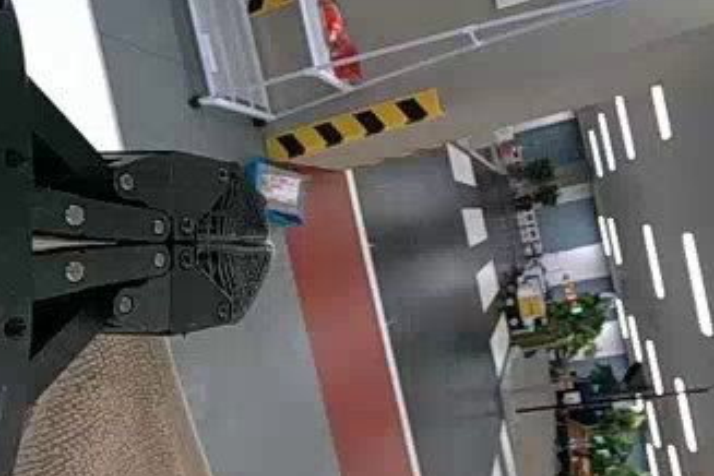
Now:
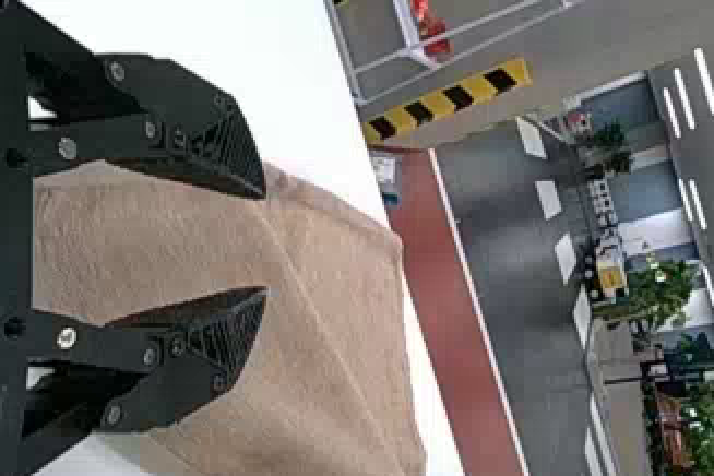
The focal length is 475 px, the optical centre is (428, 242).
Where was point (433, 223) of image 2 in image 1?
[343, 246]
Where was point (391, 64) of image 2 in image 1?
[298, 81]
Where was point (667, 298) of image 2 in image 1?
[581, 329]
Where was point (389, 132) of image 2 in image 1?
[297, 150]
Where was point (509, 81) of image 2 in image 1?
[421, 112]
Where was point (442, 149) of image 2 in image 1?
[360, 171]
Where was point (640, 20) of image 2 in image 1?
[546, 67]
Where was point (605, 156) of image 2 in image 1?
[534, 188]
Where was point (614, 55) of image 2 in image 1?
[524, 97]
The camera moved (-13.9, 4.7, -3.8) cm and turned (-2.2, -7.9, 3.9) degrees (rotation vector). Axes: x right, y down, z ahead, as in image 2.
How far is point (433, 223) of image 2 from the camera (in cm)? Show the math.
In image 1: (343, 246)
Lens distortion: small
With the camera's turn undone = (343, 246) rotated by (2.2, 7.9, -3.9) degrees = (409, 231)
Parallax in x = 409 - 433 = -24 px
Pixels from centre = 409 - 428 = -19 px
Depth = (focal length · move right - pixels from centre · move ahead) / parallax = (475 · (-13.9) - (-19) · (-3.8)) / (-24) = (-6602.5 - 72.2) / (-24) = -6674.7 / (-24) = 278.1 cm
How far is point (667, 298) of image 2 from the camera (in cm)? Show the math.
In image 1: (581, 329)
Lens distortion: small
With the camera's turn undone = (581, 329) rotated by (2.2, 7.9, -3.9) degrees = (661, 301)
Parallax in x = 661 - 667 = -6 px, too small to triangulate
Estimated depth ≈ 821.5 cm
